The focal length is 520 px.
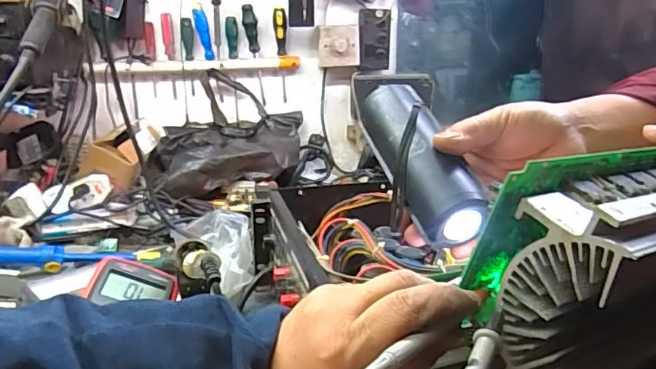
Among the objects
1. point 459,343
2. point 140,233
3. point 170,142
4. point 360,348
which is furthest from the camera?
point 170,142

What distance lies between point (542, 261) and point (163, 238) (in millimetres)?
754

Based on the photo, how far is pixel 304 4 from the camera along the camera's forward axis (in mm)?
1042

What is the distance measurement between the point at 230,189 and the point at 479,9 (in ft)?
2.31

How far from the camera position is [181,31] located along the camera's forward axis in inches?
43.10

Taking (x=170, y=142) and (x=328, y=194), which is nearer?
(x=328, y=194)

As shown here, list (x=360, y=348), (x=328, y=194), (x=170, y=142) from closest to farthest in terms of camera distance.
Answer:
(x=360, y=348) → (x=328, y=194) → (x=170, y=142)

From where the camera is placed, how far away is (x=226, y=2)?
43.20 inches

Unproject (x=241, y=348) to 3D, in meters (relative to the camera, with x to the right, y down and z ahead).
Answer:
(-0.048, 0.091, 0.289)

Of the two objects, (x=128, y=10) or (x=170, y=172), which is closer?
(x=170, y=172)

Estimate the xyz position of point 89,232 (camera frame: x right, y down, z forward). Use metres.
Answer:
(-0.391, 0.079, 0.861)

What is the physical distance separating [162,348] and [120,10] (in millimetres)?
906

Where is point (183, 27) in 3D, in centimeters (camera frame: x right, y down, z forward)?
(-30.4, -33.0, 109.3)

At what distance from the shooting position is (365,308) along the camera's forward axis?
0.27 meters

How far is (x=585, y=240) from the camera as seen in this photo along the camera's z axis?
0.25 m

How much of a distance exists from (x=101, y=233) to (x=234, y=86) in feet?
1.43

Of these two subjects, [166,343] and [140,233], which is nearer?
[166,343]

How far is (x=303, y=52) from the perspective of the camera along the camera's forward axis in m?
1.17

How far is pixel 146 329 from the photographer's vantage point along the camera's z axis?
0.990 feet

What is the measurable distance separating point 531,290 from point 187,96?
0.98m

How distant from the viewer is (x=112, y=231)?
0.88 metres

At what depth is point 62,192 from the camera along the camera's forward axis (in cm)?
92.2

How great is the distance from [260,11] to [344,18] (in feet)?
0.64
